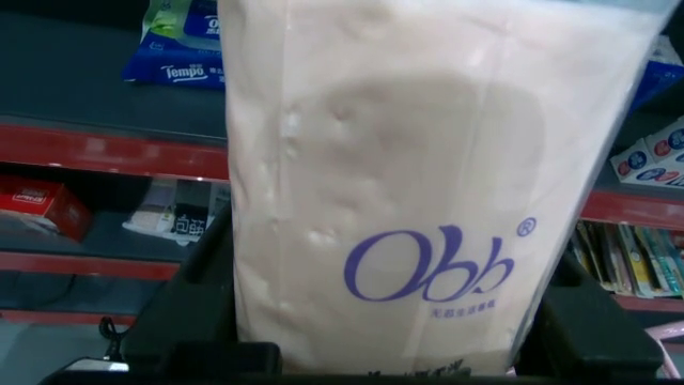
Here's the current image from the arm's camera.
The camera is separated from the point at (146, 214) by 684 millimetres.
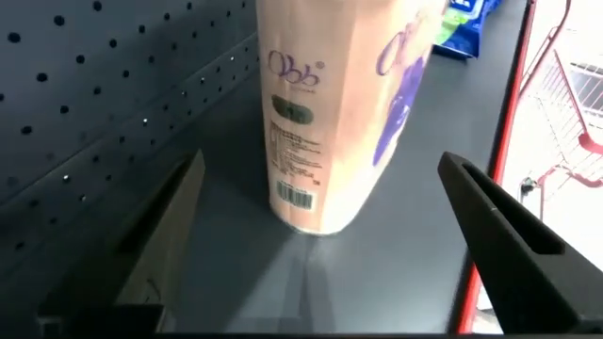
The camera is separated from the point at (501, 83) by 418 millimetres.
